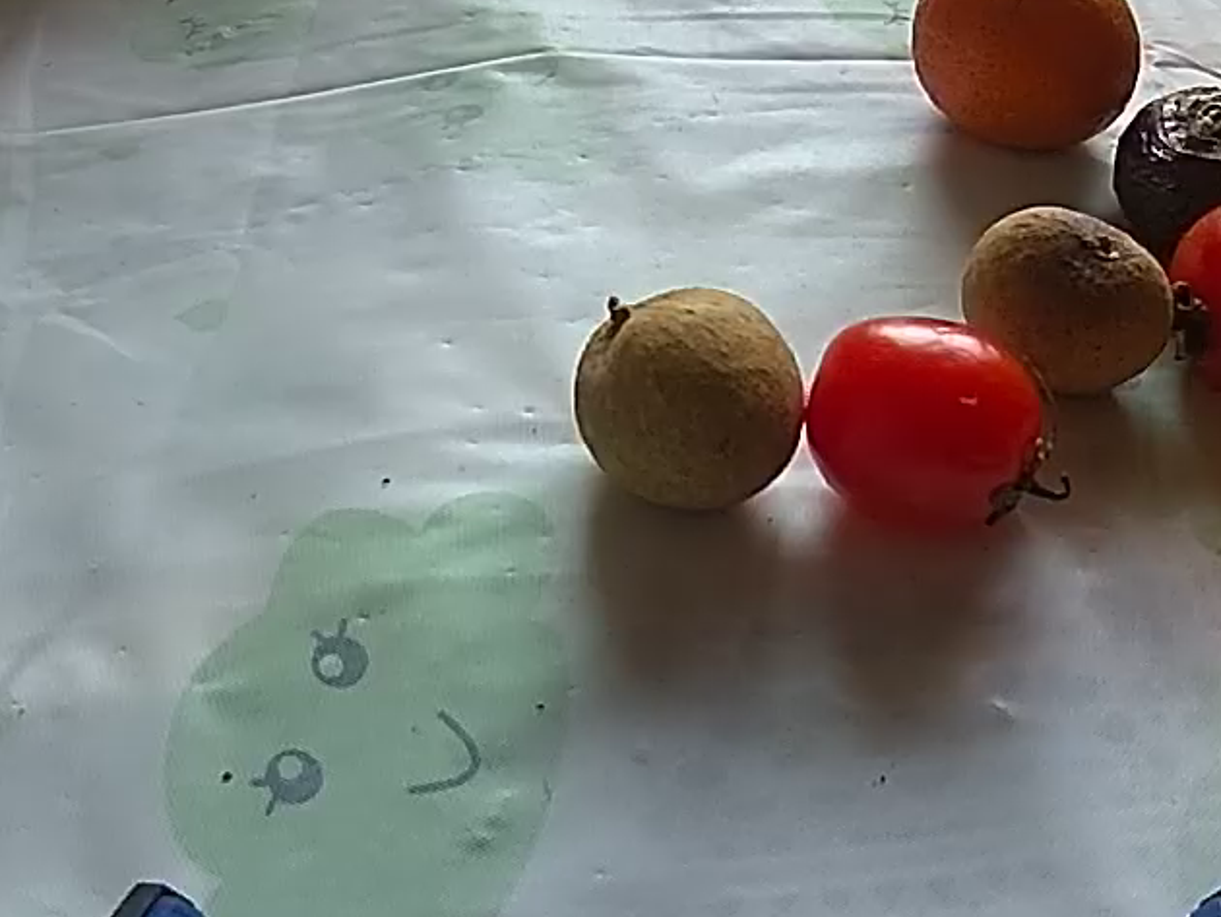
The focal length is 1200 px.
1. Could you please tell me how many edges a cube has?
Twelve edges
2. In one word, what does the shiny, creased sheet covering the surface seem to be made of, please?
Plastic
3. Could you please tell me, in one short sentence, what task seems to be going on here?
The gripper seems to be getting ready to pick up or sort some produce.
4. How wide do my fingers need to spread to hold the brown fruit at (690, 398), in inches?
That'd be about 1.0 inches.
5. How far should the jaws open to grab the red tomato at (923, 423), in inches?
Around 1.1 inches, I'd say.
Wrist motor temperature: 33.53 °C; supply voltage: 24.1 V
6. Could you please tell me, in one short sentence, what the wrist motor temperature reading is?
The wrist motor temperature is 33.53 °C.
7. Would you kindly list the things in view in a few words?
Round brown fruits, tomatoes, an orange fruit, a dark purple item, a printed cover and blue gripper tips
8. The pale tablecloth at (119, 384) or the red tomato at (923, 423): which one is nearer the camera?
The red tomato is closer.
